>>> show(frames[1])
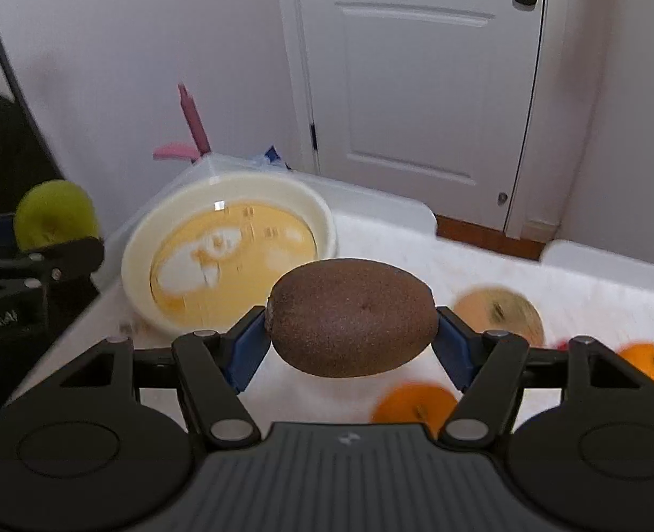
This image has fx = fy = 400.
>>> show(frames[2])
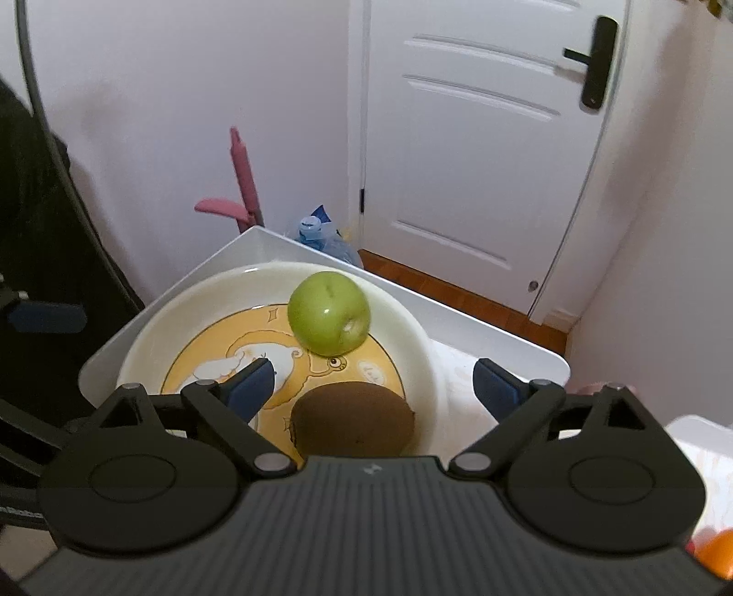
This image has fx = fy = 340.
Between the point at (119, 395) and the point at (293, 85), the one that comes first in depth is the point at (119, 395).
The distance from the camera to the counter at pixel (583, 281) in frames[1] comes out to 31.0 centimeters.
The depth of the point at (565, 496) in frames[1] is 4.0 centimeters.
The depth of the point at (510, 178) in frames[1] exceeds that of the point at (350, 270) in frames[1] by 106.9 centimeters.
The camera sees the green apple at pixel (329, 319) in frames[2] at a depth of 19.9 centimeters.
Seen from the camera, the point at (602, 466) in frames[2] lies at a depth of 4.8 centimeters.
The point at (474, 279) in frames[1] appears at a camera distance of 33.2 centimeters.
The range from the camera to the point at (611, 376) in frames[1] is 7.1 centimeters.
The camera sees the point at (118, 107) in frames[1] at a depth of 75.7 centimeters.
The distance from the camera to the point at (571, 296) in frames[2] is 109.3 centimeters.
